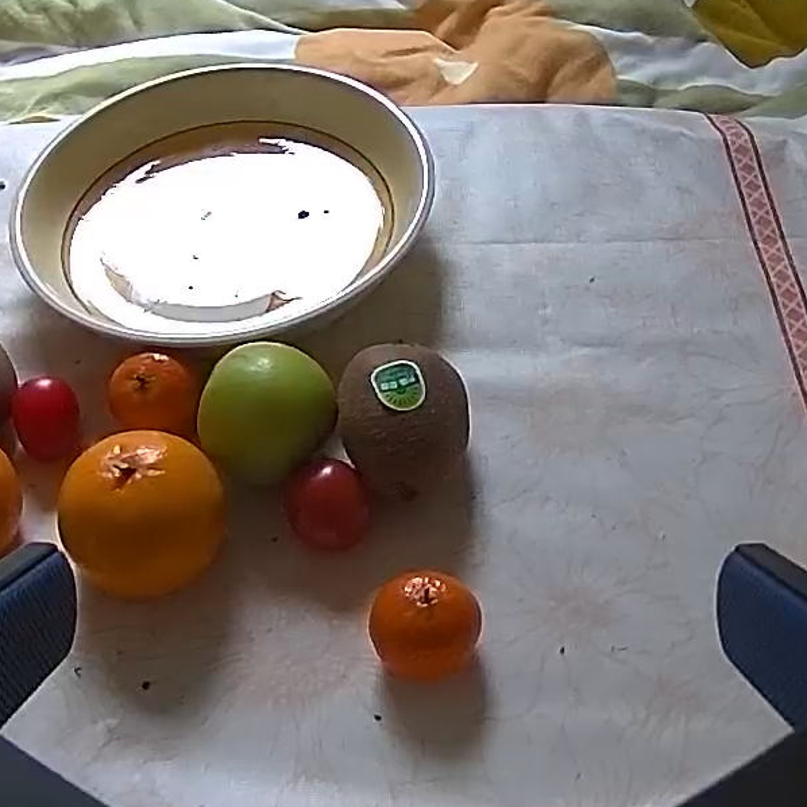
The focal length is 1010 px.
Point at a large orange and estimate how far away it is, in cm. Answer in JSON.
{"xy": [145, 494], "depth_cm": 33.9}
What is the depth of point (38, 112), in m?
0.898
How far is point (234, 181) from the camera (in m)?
0.513
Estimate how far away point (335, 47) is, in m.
0.899
